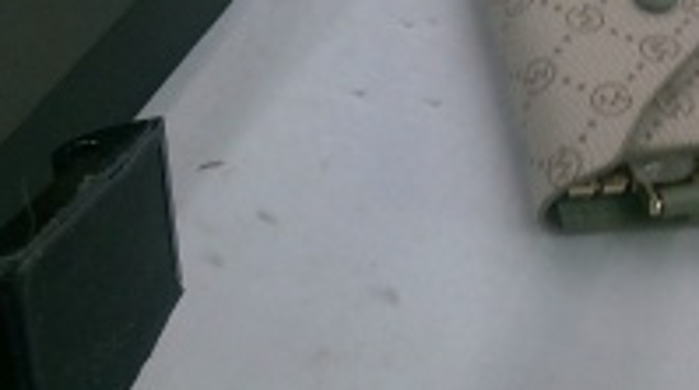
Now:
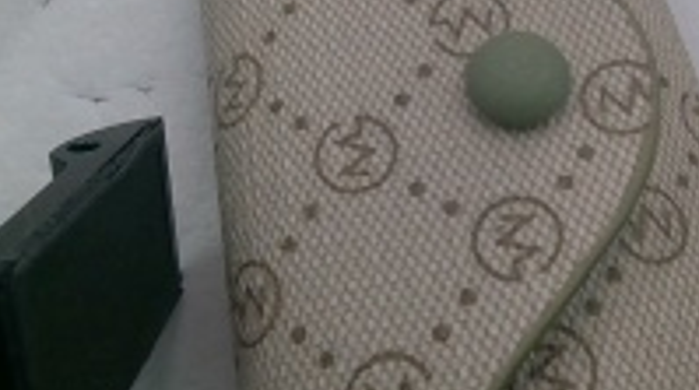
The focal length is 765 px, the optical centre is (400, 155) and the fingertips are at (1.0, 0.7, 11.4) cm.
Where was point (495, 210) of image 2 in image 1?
[648, 39]
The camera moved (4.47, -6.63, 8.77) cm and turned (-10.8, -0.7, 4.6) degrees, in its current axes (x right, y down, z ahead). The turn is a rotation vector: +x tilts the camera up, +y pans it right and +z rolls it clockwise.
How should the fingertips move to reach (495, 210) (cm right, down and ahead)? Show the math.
Match in image 1: (648, 39)
Lens distortion: small
Without the rotation = (648, 39) rotated by (10.8, 0.7, -4.6) degrees = (655, -137)
Parallax in y = -137 − 210 = -347 px
Pixels from centre = -137 − 155 = -292 px
Depth = (focal length × move down − pixels from centre × move ahead) ÷ parallax = (765 × (-6.63) − (-292) × 8.77) ÷ (-347) = (-5071.95 − (-2560.84)) ÷ (-347) = -2511.11 ÷ (-347) = 7.2 cm
Right of the camera = (x − centre x) × depth ÷ focal length = (495 − 400) × 7.2 ÷ 765 = 0.9 cm
Down from the camera = (y − centre y) × depth ÷ focal length = (210 − 155) × 7.2 ÷ 765 = 0.5 cm
Offset = (right, down, depth) − fingertips = (0.9, 0.5, 7.2) − (1.0, 0.7, 11.4) = (-0.1, -0.2, -4.2) cm
Between the fingers? maybe
